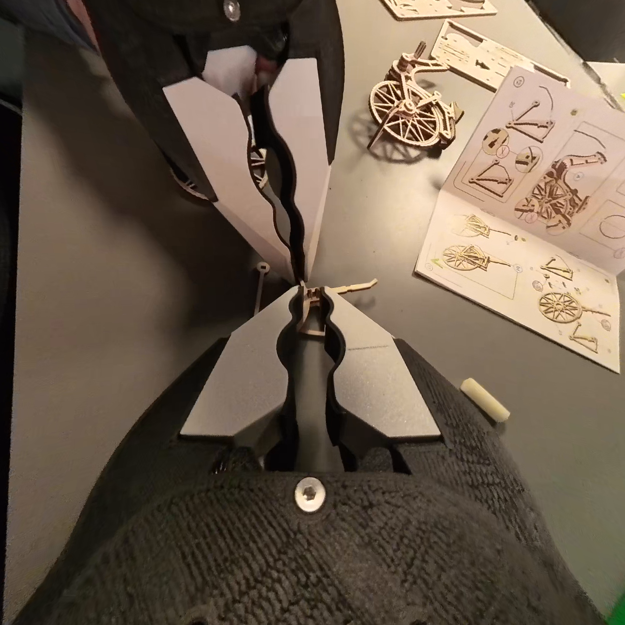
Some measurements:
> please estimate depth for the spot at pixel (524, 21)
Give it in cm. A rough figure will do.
35 centimetres.
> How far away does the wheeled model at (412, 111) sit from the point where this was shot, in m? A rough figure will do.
0.22 metres.
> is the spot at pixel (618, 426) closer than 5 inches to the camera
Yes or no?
No.
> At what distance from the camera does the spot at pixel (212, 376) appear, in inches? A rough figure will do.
3 inches.
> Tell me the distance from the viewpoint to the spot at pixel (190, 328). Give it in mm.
146 millimetres.
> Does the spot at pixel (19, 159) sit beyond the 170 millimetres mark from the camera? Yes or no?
Yes.
